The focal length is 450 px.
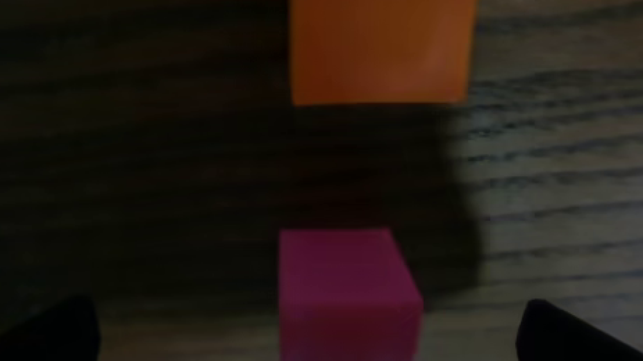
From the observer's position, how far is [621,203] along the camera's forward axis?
108 mm

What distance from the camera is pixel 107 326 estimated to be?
108 millimetres

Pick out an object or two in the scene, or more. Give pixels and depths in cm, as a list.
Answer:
- orange cube [385, 4]: 6.0 cm
- pink cube [346, 306]: 7.9 cm

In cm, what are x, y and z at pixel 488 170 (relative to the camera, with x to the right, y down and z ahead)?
(3.7, -0.2, 10.1)

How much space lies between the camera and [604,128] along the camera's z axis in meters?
0.100

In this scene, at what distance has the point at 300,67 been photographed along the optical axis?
6.2 centimetres

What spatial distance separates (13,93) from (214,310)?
6.4cm

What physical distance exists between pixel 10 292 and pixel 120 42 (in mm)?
65

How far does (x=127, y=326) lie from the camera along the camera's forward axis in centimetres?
10.9

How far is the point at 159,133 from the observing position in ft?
0.298

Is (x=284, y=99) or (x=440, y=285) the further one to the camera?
(x=440, y=285)

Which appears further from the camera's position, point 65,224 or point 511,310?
point 511,310

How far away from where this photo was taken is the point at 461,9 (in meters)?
0.061

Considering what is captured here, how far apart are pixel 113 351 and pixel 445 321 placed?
0.083 meters

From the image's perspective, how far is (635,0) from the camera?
0.295 feet

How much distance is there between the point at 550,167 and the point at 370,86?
0.059 meters

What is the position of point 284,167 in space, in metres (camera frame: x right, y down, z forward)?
(-0.008, -0.003, 0.096)
